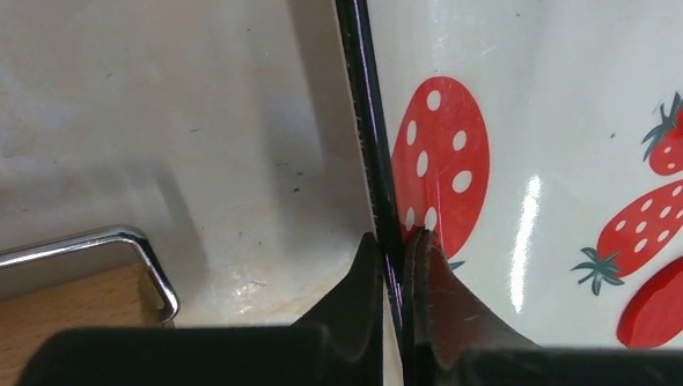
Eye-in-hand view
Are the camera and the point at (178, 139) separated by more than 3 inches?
yep
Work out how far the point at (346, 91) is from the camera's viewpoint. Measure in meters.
0.125
